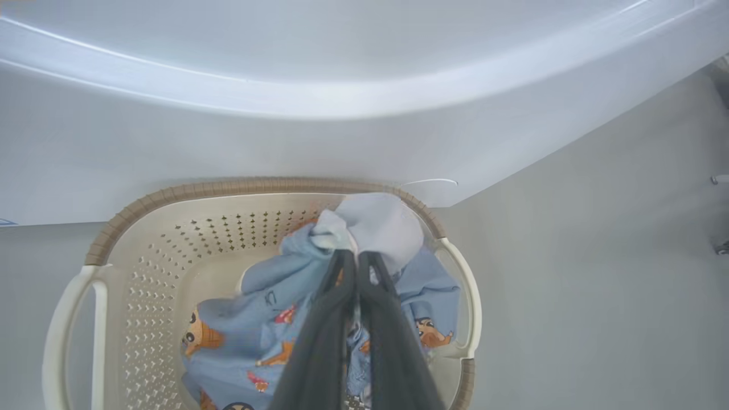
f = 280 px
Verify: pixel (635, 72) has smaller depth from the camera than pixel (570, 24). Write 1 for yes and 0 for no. 0
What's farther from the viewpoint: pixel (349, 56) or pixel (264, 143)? pixel (264, 143)
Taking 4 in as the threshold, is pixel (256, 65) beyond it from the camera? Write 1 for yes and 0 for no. 1
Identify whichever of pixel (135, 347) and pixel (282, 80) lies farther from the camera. pixel (135, 347)
